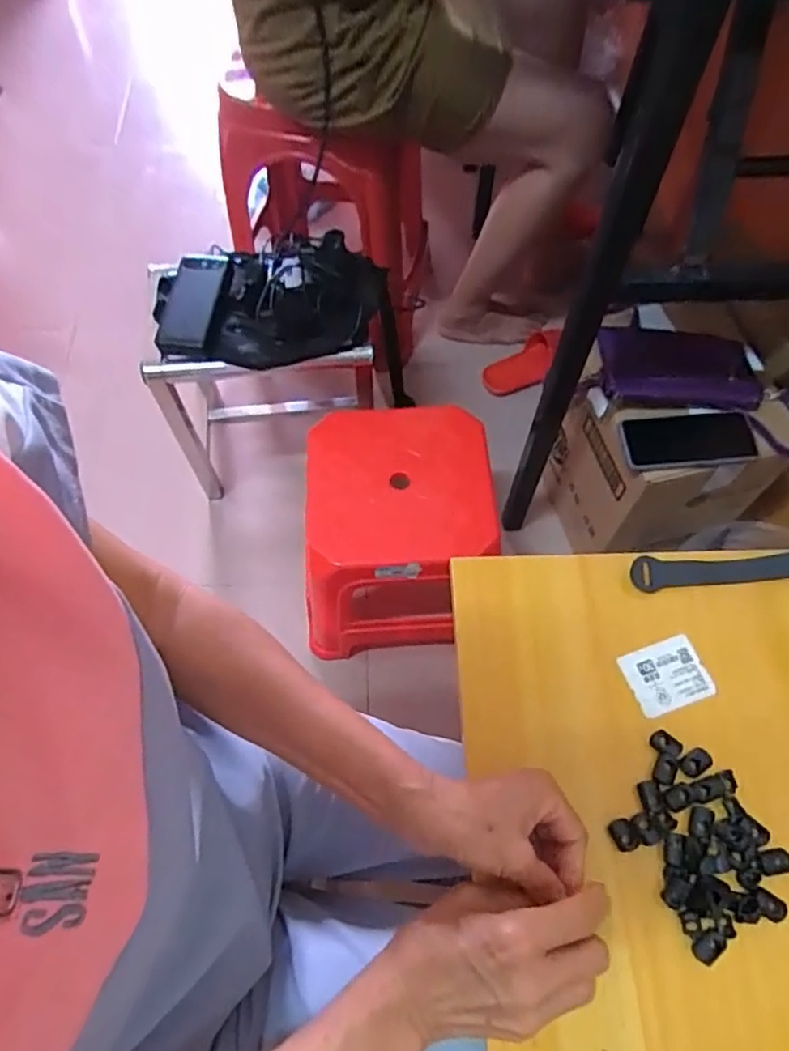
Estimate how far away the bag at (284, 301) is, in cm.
79.8
